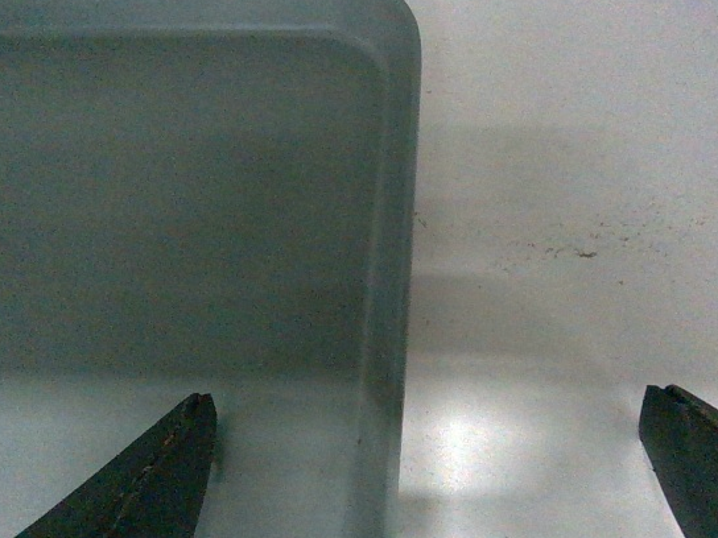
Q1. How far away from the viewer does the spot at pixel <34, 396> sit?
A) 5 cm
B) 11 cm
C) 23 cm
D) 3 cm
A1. B

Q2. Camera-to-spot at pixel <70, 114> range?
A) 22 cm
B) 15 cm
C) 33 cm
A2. B

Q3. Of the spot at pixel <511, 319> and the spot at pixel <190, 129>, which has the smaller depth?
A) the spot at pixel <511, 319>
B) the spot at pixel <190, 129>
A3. A

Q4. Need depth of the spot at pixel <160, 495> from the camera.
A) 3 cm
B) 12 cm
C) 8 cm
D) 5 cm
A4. C

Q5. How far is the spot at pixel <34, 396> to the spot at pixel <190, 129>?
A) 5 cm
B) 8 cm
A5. B

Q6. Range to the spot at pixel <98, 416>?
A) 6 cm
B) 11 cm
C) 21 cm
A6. B

